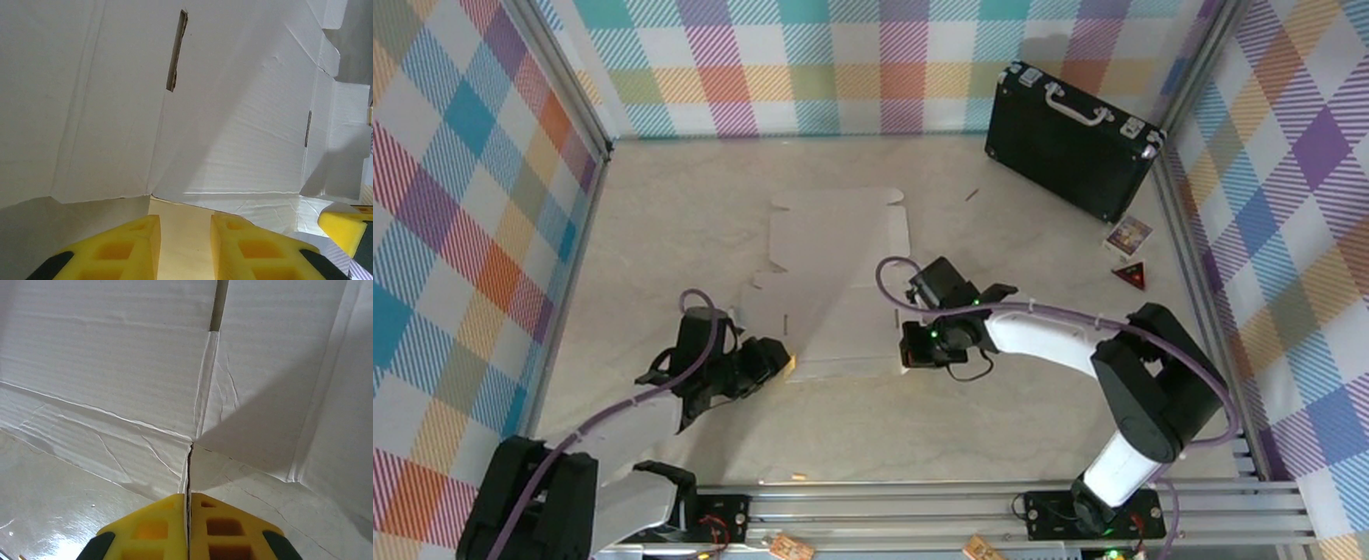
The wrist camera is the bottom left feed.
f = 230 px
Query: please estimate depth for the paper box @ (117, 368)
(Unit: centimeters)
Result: Seen from the camera, the paper box @ (117, 368) lies at a depth of 12.6 cm.
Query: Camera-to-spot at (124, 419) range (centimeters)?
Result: As far as I can tell, the spot at (124, 419) is 13.2 cm from the camera.
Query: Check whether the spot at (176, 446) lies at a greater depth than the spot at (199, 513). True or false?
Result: True.
